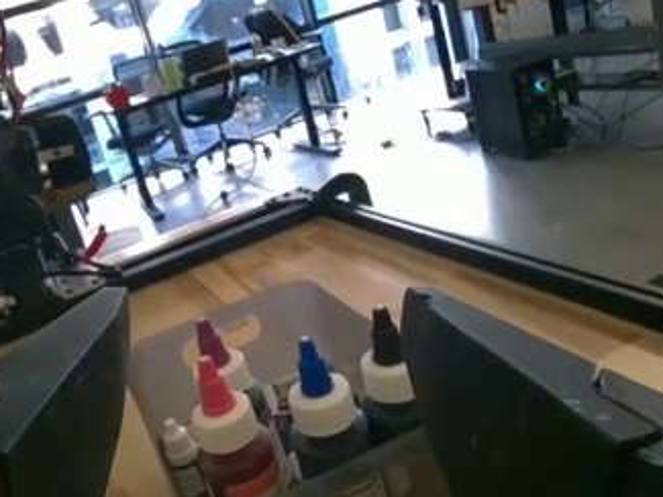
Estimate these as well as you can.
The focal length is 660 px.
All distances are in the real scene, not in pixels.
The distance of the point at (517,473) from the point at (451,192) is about 313.9cm.
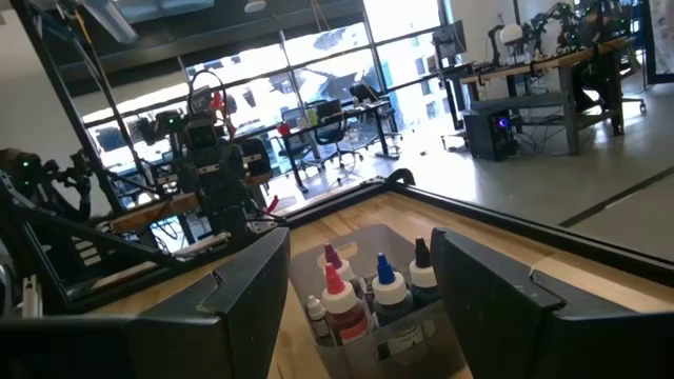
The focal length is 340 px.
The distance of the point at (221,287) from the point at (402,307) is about 24.1cm.
